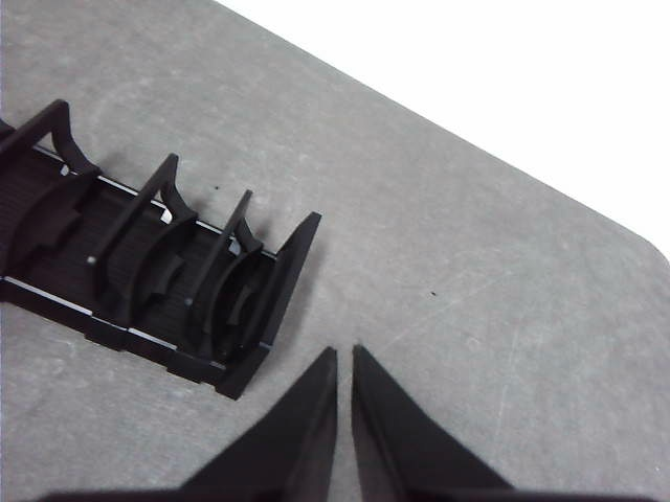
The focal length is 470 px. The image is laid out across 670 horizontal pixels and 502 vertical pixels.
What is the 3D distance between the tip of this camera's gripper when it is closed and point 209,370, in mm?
210

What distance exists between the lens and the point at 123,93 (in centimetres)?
43.8

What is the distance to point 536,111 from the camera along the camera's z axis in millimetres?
607

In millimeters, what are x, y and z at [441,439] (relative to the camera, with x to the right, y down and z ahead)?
(16, 31, 78)

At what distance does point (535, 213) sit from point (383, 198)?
0.235m

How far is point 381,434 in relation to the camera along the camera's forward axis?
0.079 metres

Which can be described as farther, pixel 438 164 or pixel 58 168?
pixel 438 164

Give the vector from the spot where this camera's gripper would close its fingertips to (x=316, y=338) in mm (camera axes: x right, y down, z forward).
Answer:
(-22, 41, 249)

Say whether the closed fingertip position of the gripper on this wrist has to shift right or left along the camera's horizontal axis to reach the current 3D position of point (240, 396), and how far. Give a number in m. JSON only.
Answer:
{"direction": "left", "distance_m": 0.070}

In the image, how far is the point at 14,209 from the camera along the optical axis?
0.307 meters

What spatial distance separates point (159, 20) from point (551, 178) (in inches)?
21.23

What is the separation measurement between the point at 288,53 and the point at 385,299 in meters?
0.356

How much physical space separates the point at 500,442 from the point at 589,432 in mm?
107

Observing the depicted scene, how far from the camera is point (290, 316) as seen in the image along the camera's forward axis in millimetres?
374

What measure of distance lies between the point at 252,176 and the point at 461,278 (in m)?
0.232

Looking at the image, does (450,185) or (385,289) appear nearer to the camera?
(385,289)

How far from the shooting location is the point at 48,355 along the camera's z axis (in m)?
0.287

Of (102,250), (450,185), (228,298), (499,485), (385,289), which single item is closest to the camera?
(499,485)

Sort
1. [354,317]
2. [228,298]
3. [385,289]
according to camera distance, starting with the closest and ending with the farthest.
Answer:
[228,298]
[354,317]
[385,289]

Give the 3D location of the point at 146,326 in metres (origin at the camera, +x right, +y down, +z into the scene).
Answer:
(-0.127, 0.050, 0.305)

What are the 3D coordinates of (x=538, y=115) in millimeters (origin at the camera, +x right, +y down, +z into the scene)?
(251, -173, 610)

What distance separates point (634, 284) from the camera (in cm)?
61.7

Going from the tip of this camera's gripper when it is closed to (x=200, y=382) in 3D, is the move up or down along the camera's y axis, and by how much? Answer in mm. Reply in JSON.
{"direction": "down", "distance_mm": 59}

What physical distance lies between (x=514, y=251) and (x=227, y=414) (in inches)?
14.89

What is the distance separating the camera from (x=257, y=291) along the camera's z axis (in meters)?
0.354

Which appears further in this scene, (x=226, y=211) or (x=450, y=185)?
(x=450, y=185)

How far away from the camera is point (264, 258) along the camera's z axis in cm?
37.4
